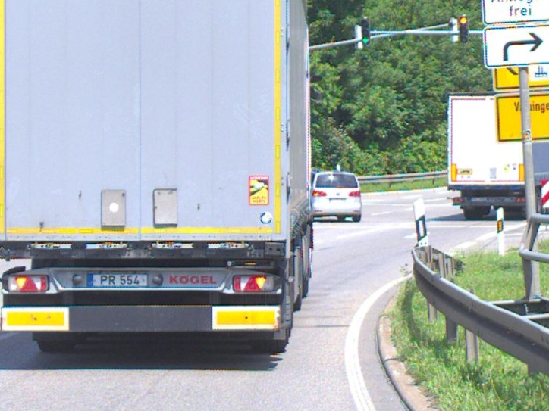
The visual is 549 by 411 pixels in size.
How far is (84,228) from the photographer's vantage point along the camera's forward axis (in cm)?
2160

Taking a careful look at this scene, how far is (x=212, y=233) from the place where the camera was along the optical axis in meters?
21.6

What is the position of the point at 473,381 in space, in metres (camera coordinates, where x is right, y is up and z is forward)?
(1.37, -1.21, 17.92)

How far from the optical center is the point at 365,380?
21154mm

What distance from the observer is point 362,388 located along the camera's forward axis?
19.9m

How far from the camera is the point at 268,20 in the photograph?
70.8 feet

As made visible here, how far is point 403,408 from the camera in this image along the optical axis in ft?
60.4

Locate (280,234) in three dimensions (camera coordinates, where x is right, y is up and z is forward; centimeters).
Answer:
(5, -24, 2166)

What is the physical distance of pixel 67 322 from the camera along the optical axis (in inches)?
856

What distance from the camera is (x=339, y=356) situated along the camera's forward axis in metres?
24.1

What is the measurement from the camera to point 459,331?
2381cm

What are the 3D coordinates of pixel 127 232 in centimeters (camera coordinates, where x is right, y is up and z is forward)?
(-123, -23, 2167)
